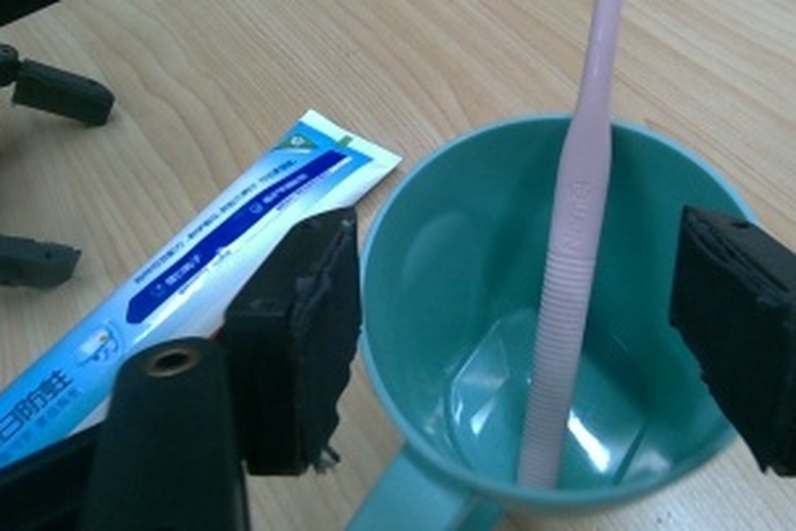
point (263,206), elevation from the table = 0.9 in
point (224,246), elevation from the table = 1.0 in
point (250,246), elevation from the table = 0.9 in
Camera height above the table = 8.2 in
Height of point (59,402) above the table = 1.3 in
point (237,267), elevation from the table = 0.9 in
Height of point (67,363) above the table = 1.3 in
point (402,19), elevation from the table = 0.0 in
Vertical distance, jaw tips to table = 4.3 in
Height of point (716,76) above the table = 0.0 in
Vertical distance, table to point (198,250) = 1.1 in
